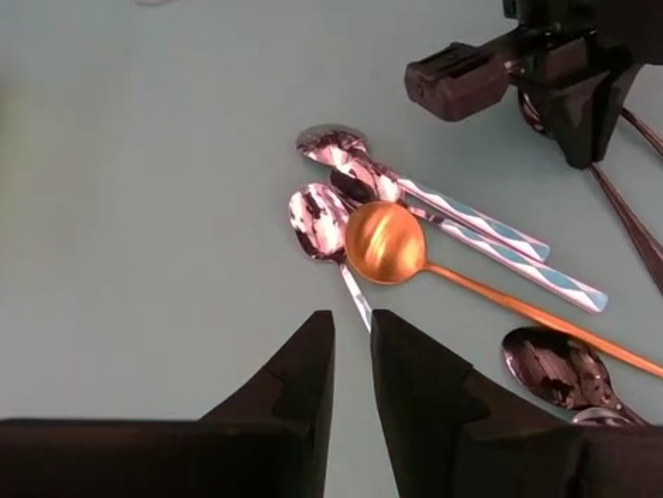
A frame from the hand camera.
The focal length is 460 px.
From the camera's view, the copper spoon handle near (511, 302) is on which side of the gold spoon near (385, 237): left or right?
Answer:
right
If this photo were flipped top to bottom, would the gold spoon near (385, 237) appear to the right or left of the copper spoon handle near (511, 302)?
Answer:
left
